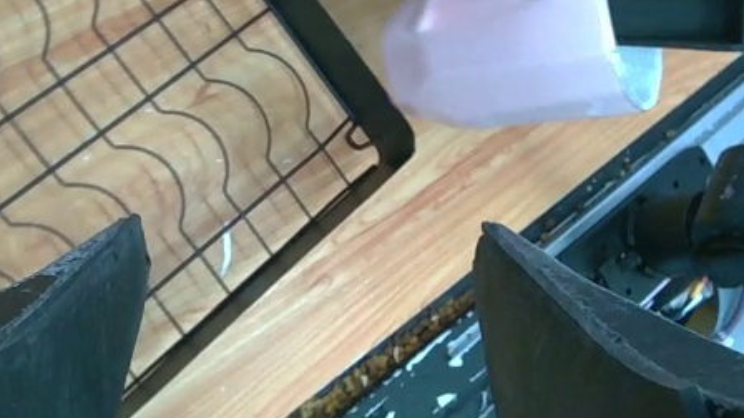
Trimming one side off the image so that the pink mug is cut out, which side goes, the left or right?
right
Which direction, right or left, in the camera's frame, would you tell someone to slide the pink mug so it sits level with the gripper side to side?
left
